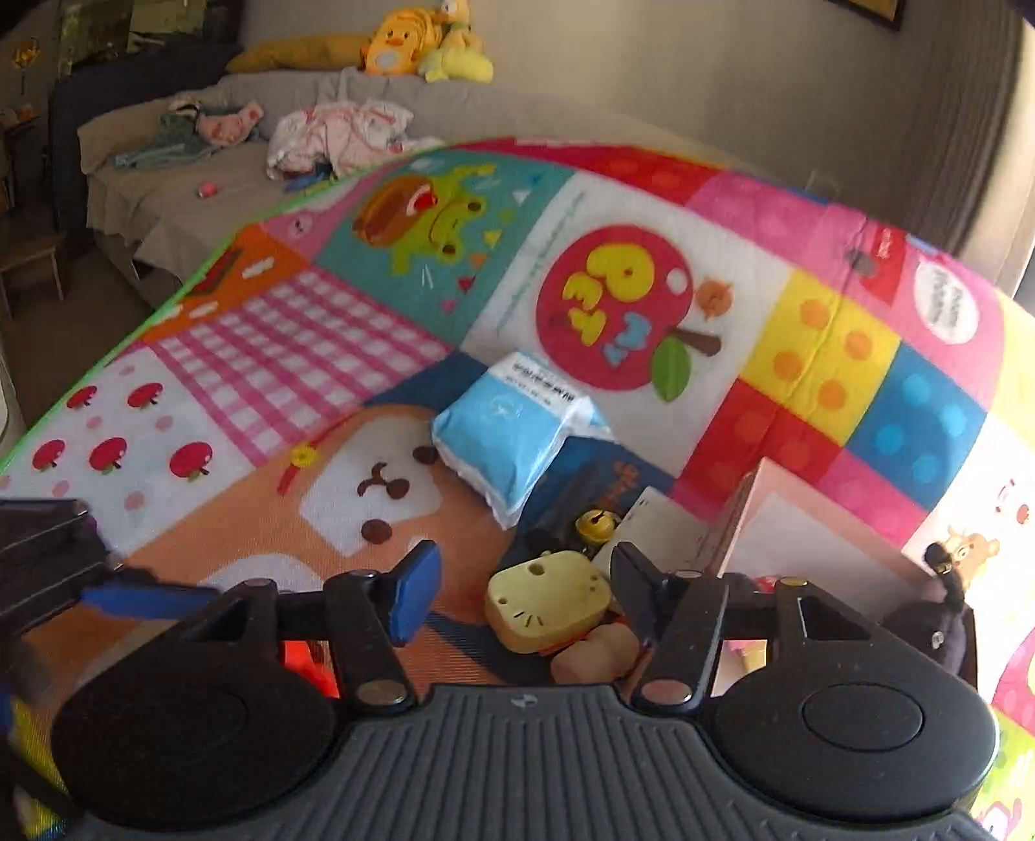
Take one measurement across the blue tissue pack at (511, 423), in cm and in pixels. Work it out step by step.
Physical size ≈ 6.8 cm
Edges: (475, 382), (549, 466)
Apparent size = √((549 - 475)² + (466 - 382)²) = 112 px
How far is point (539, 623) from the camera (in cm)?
19.5
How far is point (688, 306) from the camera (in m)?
0.334
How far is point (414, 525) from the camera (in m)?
0.253
